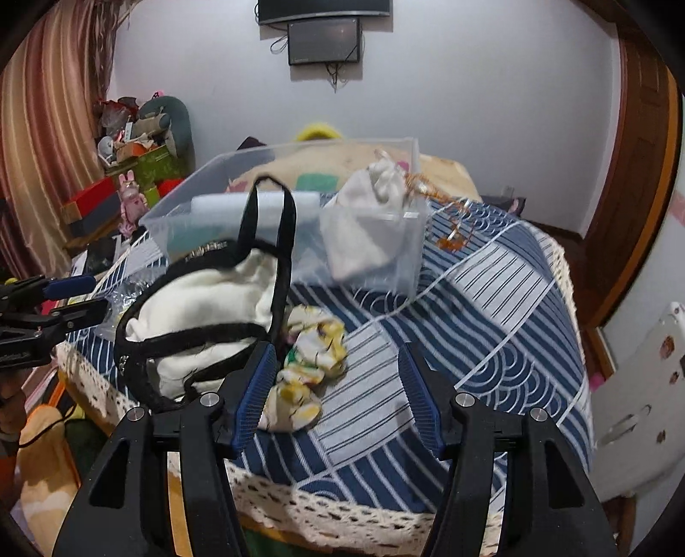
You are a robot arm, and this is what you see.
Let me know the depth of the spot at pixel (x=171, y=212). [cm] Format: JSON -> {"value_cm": 23.8}
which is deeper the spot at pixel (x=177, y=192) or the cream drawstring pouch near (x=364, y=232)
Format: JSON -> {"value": "spot at pixel (x=177, y=192)"}
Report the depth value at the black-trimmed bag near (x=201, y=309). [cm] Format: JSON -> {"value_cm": 14.0}
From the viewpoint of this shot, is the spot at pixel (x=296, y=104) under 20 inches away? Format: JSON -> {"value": false}
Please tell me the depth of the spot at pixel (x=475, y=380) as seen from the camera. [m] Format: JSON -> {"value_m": 0.141}
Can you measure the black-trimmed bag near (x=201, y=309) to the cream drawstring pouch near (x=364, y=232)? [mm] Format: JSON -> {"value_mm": 108}
